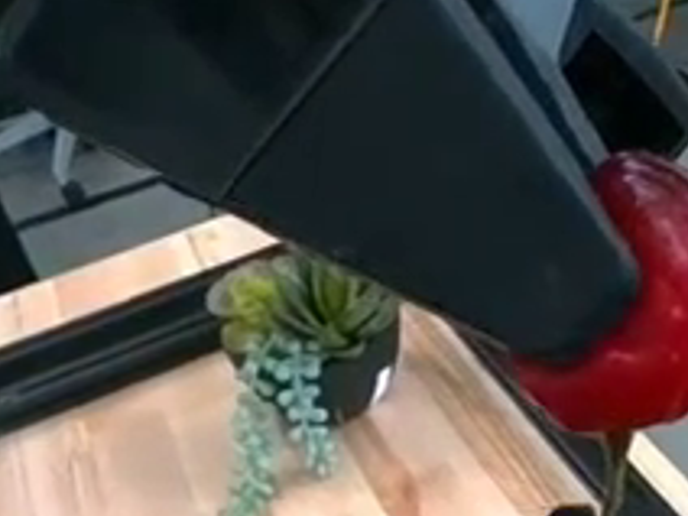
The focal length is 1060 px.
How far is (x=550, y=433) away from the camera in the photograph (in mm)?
572

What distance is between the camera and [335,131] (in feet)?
0.365

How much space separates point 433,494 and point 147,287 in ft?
1.143

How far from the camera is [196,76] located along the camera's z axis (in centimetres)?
11.2

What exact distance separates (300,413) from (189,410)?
0.125 metres

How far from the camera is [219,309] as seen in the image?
0.630 meters

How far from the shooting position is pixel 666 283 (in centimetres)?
11.2

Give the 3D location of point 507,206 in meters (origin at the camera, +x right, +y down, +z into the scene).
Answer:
(0.018, -0.005, 0.111)

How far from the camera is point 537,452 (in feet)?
1.843

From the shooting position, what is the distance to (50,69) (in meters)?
0.115

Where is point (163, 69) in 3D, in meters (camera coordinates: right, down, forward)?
(-0.017, -0.019, 0.112)

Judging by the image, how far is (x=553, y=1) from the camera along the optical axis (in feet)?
0.490

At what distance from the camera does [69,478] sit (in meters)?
0.648

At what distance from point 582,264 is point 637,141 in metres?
0.067

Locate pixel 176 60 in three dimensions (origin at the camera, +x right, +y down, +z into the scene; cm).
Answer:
(-1.6, -1.9, 11.2)
